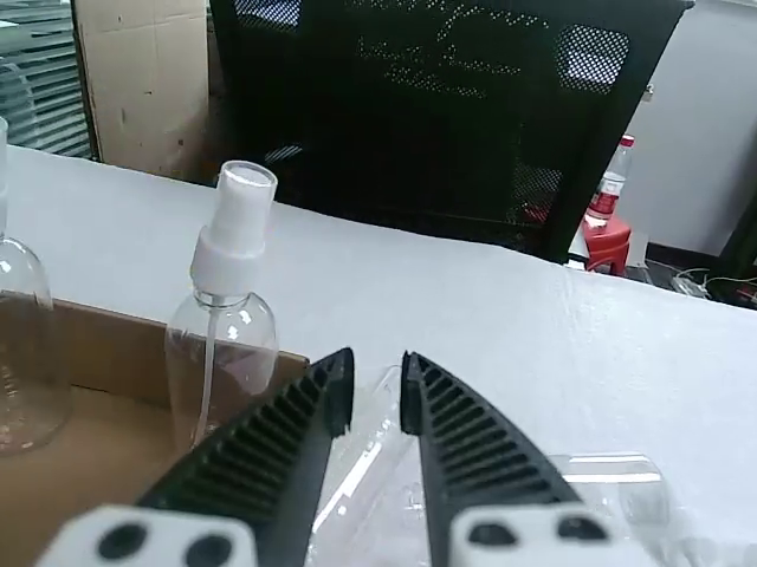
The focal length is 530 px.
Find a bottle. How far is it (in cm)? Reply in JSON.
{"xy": [603, 203], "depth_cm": 119.6}
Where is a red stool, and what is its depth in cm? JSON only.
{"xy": [608, 241], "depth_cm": 123.4}
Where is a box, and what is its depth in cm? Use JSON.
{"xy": [111, 449], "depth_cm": 24.2}
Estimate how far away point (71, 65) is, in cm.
94.6
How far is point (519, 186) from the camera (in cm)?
56.7
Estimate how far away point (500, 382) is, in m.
0.322
